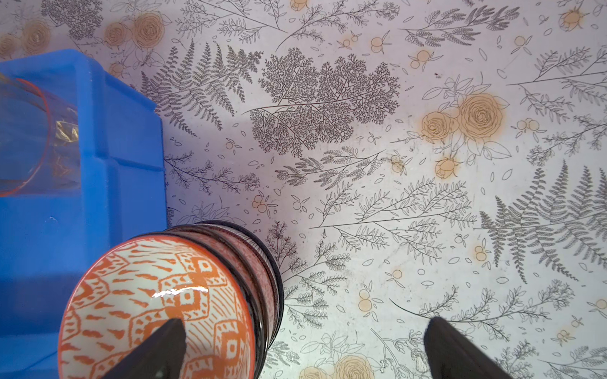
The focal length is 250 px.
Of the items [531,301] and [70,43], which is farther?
[70,43]

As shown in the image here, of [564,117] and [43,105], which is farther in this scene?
[564,117]

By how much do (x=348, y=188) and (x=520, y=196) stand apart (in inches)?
6.30

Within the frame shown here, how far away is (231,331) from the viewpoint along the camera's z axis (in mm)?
178

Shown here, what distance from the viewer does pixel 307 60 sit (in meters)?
0.264

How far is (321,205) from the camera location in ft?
0.836

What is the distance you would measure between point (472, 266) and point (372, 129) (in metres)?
0.155

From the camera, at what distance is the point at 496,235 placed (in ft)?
0.767

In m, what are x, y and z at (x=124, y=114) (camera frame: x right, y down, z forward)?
(-0.157, -0.062, 0.220)

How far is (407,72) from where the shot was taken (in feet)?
0.824

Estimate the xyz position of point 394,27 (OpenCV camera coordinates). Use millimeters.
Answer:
(93, -154, 255)

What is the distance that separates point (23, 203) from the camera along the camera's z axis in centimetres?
29.0

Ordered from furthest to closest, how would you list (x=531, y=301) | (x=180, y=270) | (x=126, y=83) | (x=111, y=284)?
(x=126, y=83), (x=531, y=301), (x=180, y=270), (x=111, y=284)

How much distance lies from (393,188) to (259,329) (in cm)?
17.2

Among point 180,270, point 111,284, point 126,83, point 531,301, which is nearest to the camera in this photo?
point 111,284

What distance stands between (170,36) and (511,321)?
444 millimetres

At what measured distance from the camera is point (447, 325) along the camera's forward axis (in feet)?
0.280

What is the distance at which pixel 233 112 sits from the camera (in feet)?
0.889

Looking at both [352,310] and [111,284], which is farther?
[352,310]

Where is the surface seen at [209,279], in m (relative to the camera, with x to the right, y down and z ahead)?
(-0.069, 0.062, 0.184)

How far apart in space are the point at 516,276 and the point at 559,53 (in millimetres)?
201

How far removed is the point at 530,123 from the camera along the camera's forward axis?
0.772ft

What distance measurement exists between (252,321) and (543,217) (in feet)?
0.890
